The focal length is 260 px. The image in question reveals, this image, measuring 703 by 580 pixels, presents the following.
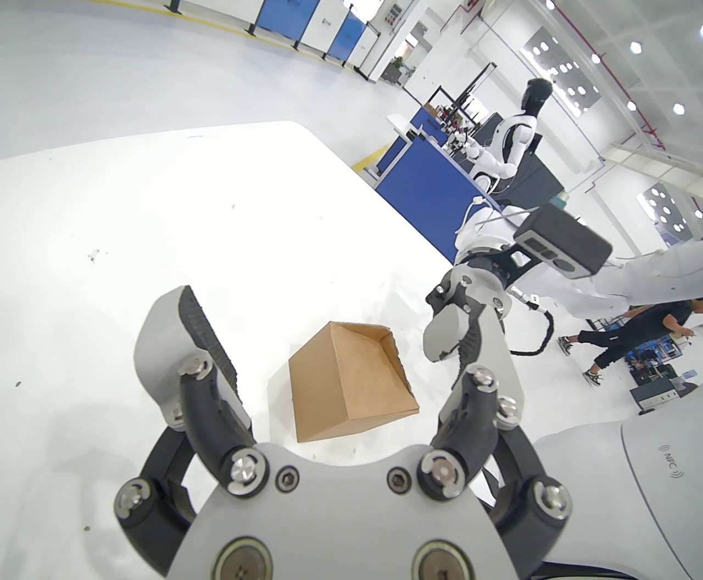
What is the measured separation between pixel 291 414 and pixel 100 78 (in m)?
2.125

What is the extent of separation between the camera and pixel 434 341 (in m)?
0.243

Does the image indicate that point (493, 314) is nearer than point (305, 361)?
Yes

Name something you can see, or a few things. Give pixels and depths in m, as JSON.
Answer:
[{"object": "carton", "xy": [340, 384], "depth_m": 0.197}]

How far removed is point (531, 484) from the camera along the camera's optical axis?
6.5 centimetres

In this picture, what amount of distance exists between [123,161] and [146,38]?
2.664m

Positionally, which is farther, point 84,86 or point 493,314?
point 84,86

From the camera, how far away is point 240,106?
205.9cm

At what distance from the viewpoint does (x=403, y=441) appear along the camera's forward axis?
299mm

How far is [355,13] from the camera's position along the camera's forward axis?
433.5 centimetres

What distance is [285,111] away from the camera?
2527 millimetres

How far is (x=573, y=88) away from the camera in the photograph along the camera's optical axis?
469.8 cm

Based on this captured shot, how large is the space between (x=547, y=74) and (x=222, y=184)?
24.644 ft

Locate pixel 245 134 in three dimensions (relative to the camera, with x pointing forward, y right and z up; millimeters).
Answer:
(474, -178, 300)

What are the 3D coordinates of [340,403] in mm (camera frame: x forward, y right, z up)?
(192, -1, -78)

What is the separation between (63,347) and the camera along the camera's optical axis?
0.558ft

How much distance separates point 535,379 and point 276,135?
3.163 metres

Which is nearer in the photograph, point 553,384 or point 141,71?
point 141,71
